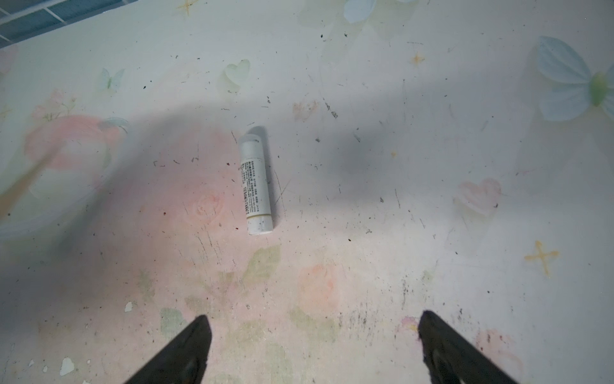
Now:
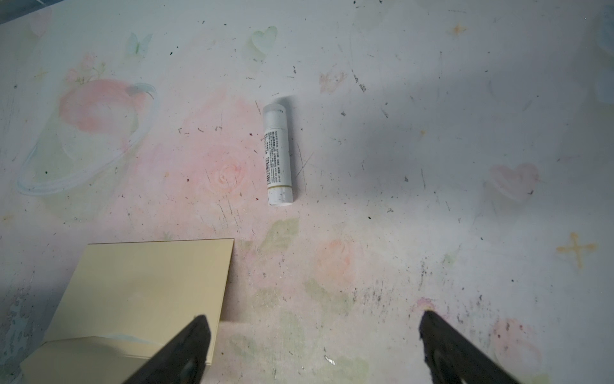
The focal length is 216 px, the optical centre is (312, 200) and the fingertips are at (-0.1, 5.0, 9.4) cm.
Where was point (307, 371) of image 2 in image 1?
out of view
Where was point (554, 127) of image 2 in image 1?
[510, 144]
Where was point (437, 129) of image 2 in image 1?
[406, 150]
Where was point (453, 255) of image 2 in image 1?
[432, 271]
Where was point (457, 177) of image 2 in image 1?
[428, 195]
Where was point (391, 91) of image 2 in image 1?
[361, 117]
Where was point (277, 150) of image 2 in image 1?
[254, 179]
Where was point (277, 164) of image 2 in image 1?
[255, 193]
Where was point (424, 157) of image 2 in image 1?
[396, 178]
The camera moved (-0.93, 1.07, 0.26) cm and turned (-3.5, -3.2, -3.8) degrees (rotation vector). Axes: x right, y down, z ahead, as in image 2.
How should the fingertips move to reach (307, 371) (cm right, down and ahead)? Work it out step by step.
In image 1: out of view, so can't triangulate
Depth by eye ≈ 21.3 cm
Right of the camera ≈ -0.5 cm
Down from the camera ≈ 15.7 cm
From the fingertips = (right, down, depth) - fingertips = (-0.5, 15.7, 21.3) - (-0.1, 5.0, 9.4) = (-0.4, 10.7, 11.9) cm
Between the fingers? no
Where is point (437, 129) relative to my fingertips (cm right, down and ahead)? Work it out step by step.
In image 1: (406, 150)
Lens distortion: small
With the camera's turn undone = (406, 150) rotated by (3.5, 3.2, 3.8) degrees = (426, 141)
Disparity in y = 141 - 129 = 12 px
Pixels from centre = 141 - 200 = -59 px
Depth = (focal length × move down - pixels from centre × move ahead) / disparity = (216 × 1.07 - (-59) × 0.26) / 12 = (231.12 - (-15.34)) / 12 = 246.46 / 12 = 20.5 cm
Right of the camera ≈ 11.8 cm
Down from the camera ≈ -6.4 cm
From the fingertips = (right, down, depth) - fingertips = (11.8, -6.4, 20.5) - (-0.1, 5.0, 9.4) = (11.9, -11.4, 11.1) cm
Between the fingers? no
